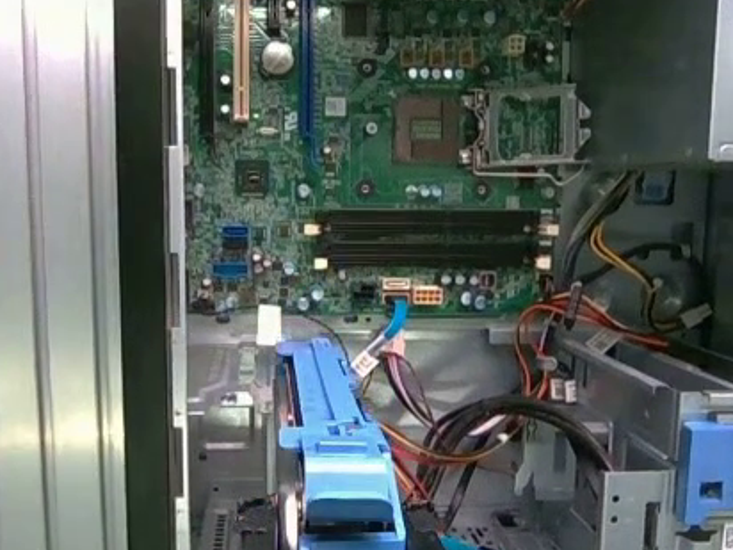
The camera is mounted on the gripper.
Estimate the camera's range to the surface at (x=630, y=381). Roughly 0.37 meters.
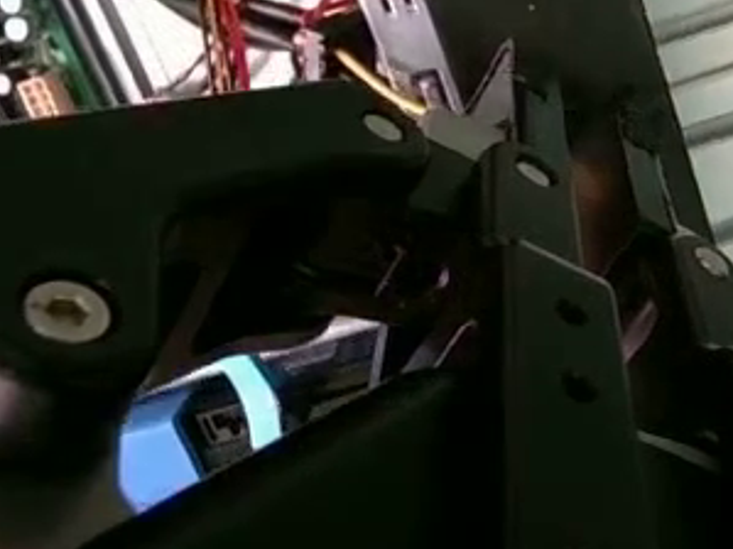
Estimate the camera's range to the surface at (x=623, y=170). Roughly 0.14 meters.
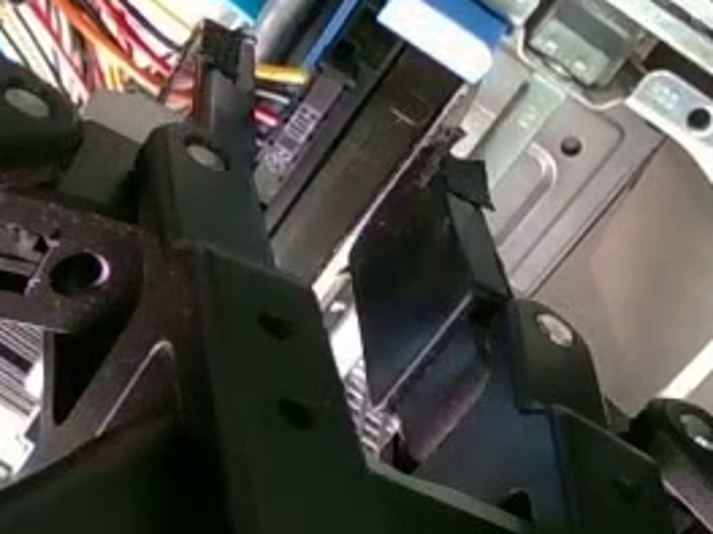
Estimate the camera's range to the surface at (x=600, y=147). Roughly 0.31 meters.
